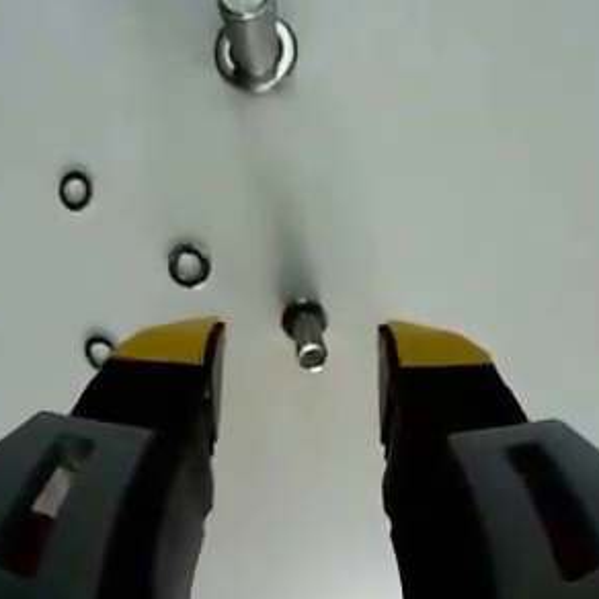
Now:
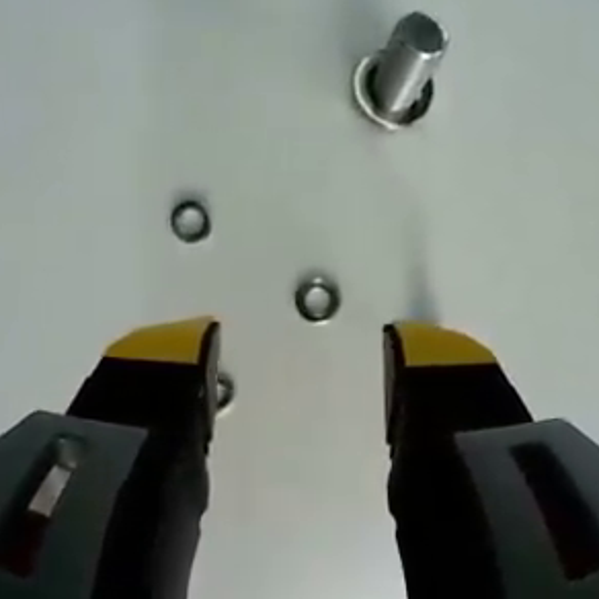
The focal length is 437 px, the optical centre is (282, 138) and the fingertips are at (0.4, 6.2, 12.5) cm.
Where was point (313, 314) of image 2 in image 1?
[185, 279]
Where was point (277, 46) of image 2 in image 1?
[157, 19]
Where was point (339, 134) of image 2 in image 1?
[210, 102]
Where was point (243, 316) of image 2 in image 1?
[125, 284]
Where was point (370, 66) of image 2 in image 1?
[226, 32]
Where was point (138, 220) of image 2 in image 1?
[34, 194]
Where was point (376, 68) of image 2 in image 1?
[228, 33]
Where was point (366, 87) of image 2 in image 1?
[228, 53]
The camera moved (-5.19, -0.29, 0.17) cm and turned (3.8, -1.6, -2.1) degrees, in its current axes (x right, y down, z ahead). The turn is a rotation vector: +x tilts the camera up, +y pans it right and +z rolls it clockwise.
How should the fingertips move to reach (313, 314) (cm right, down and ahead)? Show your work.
Same point in image 1: (185, 279)
Lens distortion: small
With the camera's turn undone = (185, 279) rotated by (-3.8, 1.6, 2.1) degrees = (190, 307)
Shift in x = 190 - 313 = -123 px
Pixels from centre = 190 - 282 = -92 px
Depth = (focal length × move right - pixels from centre × move ahead) / shift = (437 × (-5.19) - (-92) × 0.17) / (-123) = (-2268.03 - (-15.64)) / (-123) = -2252.39 / (-123) = 18.3 cm
Right of the camera ≈ 1.4 cm
Down from the camera ≈ 7.9 cm
From the fingertips = (right, down, depth) - fingertips = (1.4, 7.9, 18.3) - (0.4, 6.2, 12.5) = (1.0, 1.7, 5.8) cm
Would the fingertips close on that exact spot? no
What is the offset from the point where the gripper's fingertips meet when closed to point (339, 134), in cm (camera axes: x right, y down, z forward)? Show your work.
Same point in image 1: (210, 102)
Lens distortion: small
With the camera's turn undone = (210, 102) rotated by (-3.8, 1.6, 2.1) degrees = (224, 129)
Shift in x = 224 - 339 = -115 px
Pixels from centre = 224 - 282 = -58 px
Depth = (focal length × move right - pixels from centre × move ahead) / shift = (437 × (-5.19) - (-58) × 0.17) / (-115) = (-2268.03 - (-9.86)) / (-115) = -2258.17 / (-115) = 19.6 cm
Right of the camera = (x - centre x) × depth / focal length = (339 - 282) × 19.6 / 437 = 2.6 cm
Down from the camera = (y - centre y) × depth / focal length = (134 - 138) × 19.6 / 437 = -0.2 cm
From the fingertips = (right, down, depth) - fingertips = (2.6, -0.2, 19.6) - (0.4, 6.2, 12.5) = (2.2, -6.4, 7.1) cm
Would the fingertips close on that exact spot? no
